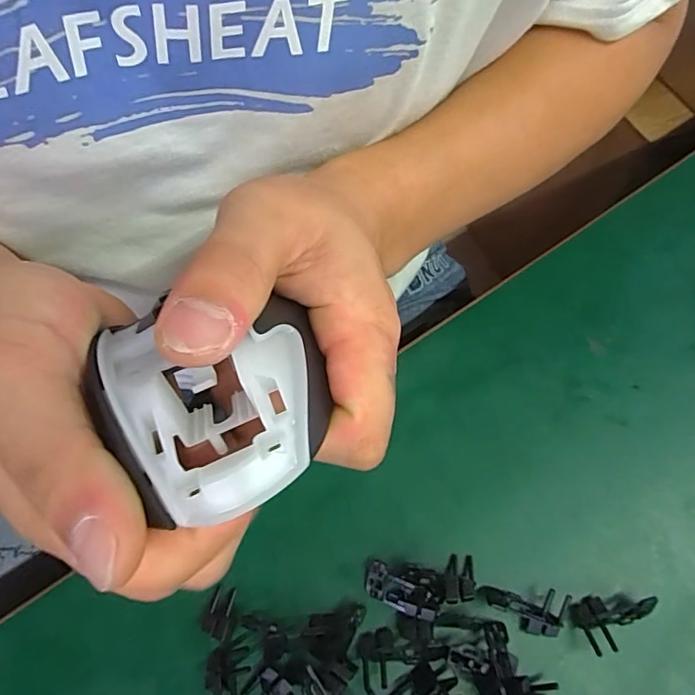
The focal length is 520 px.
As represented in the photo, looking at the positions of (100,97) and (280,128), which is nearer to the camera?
(100,97)

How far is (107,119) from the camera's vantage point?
0.209 m

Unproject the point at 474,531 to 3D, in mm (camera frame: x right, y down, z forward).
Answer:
(75, 109, 308)

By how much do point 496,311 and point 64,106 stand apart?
0.283m

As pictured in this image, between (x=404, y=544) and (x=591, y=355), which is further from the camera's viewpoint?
(x=591, y=355)

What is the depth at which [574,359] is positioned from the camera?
0.353 metres

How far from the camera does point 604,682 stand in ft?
0.904

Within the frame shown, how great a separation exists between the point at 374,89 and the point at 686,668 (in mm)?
331

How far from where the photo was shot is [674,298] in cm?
37.3

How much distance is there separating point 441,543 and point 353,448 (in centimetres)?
18.7

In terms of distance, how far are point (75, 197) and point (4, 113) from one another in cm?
4.6

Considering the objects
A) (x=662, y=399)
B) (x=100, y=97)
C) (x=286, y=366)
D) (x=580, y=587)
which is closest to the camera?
(x=286, y=366)

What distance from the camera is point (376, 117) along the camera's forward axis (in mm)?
235

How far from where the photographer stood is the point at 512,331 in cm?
36.4

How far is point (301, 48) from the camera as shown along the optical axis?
0.197 metres

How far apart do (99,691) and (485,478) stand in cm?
24.4

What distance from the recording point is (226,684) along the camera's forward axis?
0.896 feet

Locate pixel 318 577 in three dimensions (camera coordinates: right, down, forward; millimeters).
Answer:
(-17, 133, 301)

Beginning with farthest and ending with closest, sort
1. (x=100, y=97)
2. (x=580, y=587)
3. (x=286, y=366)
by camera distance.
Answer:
(x=580, y=587), (x=100, y=97), (x=286, y=366)

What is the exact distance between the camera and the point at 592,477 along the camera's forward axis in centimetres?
32.1

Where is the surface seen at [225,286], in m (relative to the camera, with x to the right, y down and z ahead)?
(-0.033, -0.017, 0.142)

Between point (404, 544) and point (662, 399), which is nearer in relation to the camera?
point (404, 544)

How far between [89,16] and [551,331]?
12.31 inches
